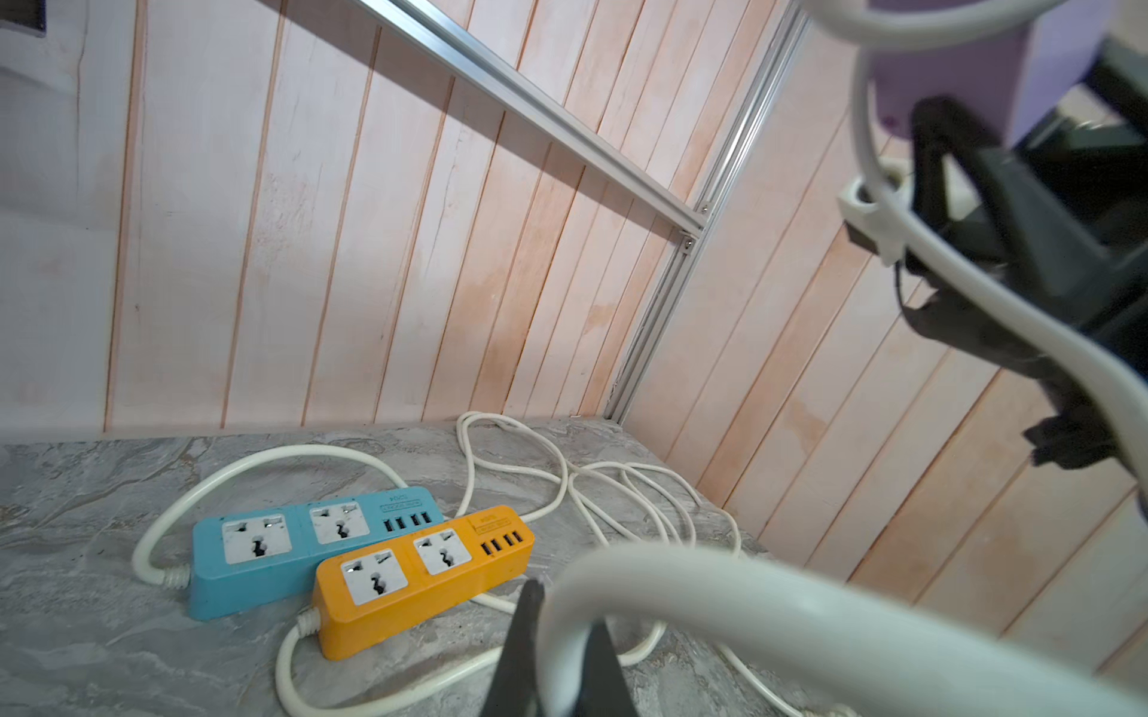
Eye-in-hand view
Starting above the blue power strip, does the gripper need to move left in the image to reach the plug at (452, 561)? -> No.
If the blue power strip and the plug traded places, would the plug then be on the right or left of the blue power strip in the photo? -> Left.
